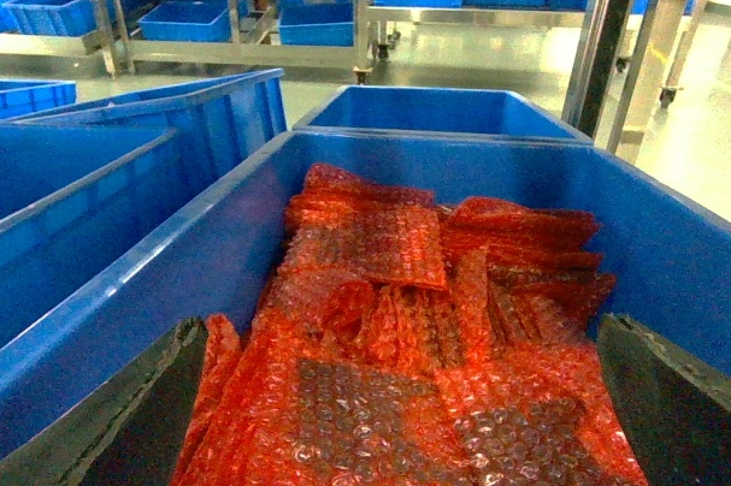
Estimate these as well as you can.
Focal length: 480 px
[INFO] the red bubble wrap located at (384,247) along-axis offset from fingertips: 29.4 cm
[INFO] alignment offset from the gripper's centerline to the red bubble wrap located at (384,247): right: 1.5 cm, down: 16.5 cm
